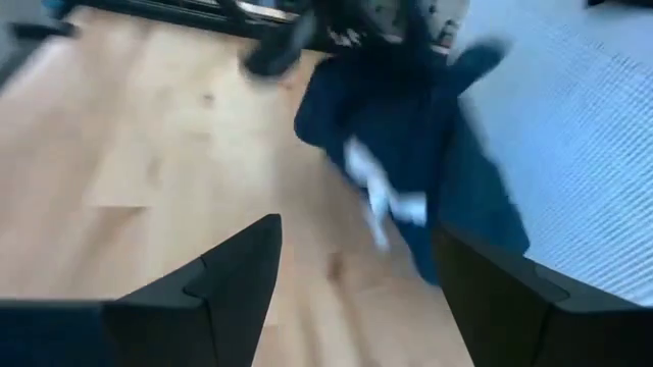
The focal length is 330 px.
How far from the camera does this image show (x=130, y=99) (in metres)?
0.356

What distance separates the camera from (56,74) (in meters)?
0.353

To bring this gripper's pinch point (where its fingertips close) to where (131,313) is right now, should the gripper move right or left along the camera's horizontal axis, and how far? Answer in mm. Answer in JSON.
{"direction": "left", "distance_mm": 33}

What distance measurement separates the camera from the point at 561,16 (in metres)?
0.264

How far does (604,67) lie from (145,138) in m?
0.383

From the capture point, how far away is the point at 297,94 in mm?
460

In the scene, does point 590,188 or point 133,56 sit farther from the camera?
point 133,56

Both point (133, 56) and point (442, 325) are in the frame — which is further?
point (133, 56)

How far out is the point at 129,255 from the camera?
0.229m

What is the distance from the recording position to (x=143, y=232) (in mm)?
245

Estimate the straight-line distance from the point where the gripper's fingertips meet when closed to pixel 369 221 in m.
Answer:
0.211

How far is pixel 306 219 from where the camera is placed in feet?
0.976

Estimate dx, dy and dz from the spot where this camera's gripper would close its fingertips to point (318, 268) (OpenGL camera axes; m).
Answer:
(-0.016, -0.049, -0.154)

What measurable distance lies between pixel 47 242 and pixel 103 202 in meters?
0.045

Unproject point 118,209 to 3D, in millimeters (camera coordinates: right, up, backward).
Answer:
(-160, -20, -254)

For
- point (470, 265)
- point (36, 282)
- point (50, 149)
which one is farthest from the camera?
point (50, 149)

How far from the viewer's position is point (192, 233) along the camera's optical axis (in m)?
0.256

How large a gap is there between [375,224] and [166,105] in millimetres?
261

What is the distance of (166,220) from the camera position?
0.847ft

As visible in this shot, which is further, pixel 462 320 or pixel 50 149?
pixel 50 149

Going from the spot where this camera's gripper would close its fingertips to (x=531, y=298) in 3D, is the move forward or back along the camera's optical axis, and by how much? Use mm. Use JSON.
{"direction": "back", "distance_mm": 48}

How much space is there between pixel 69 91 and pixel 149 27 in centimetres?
20.8

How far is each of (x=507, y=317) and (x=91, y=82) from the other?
439 millimetres

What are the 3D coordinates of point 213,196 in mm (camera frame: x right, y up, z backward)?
(-98, -11, -289)

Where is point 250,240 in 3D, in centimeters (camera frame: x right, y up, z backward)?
(-1.9, -1.4, -8.5)

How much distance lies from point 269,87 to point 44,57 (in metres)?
0.255

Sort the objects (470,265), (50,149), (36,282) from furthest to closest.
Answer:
(50,149) > (36,282) > (470,265)
